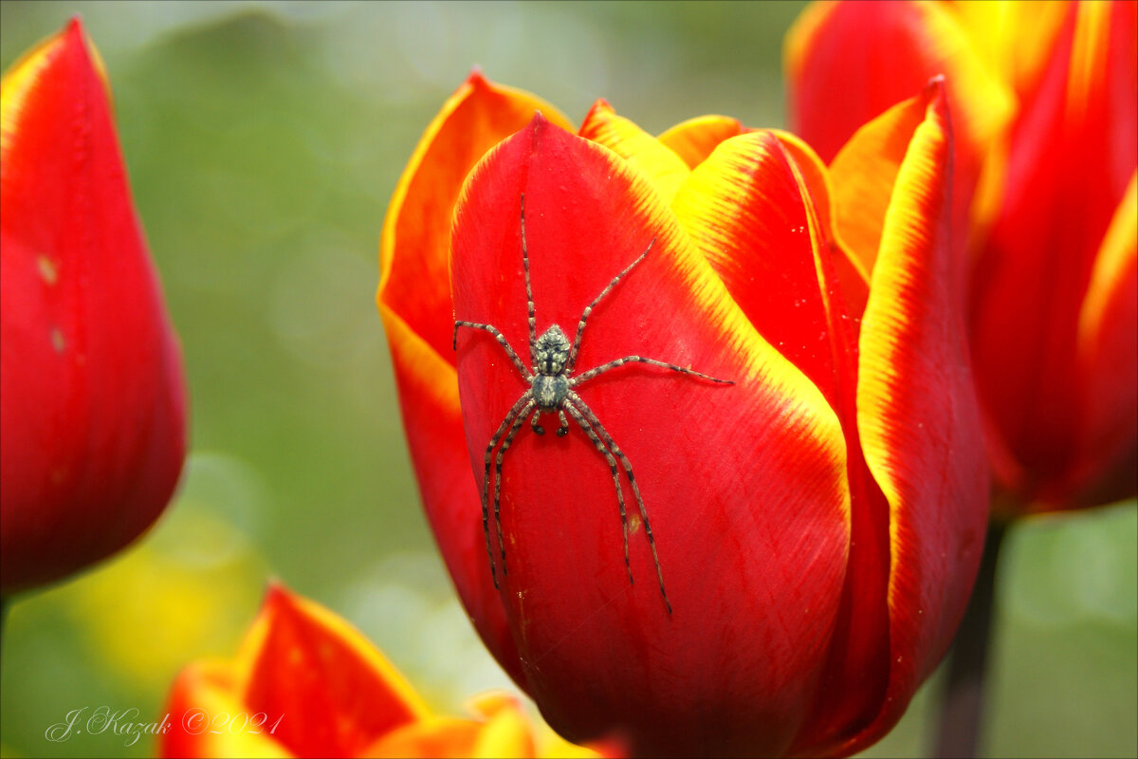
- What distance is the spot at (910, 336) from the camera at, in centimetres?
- about 14.6 cm
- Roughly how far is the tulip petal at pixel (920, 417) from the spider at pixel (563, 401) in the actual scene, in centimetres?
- about 3.1 cm
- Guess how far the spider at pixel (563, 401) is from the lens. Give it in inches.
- about 5.6 in
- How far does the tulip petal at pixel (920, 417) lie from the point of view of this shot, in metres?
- about 0.147 m
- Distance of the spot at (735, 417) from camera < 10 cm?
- no
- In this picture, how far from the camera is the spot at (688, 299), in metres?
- about 0.140 m
